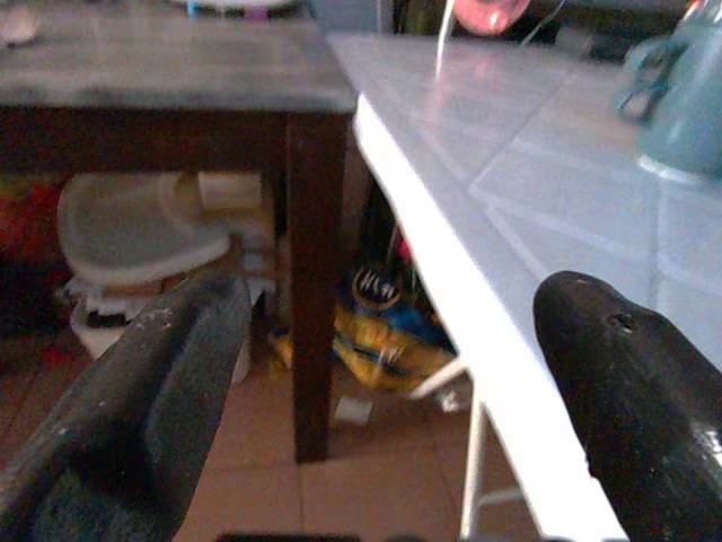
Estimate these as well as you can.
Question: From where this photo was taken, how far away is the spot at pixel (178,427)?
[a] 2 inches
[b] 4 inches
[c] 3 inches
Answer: c

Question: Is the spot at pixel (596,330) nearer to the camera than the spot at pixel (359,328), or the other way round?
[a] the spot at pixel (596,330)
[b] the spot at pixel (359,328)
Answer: a

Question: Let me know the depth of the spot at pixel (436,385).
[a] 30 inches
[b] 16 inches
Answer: a

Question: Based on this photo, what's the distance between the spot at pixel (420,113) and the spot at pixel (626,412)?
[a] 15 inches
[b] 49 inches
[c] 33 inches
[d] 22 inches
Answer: a

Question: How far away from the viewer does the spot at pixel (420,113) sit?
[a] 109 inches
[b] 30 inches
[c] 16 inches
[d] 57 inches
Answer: c

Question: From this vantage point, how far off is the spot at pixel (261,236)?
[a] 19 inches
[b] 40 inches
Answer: b

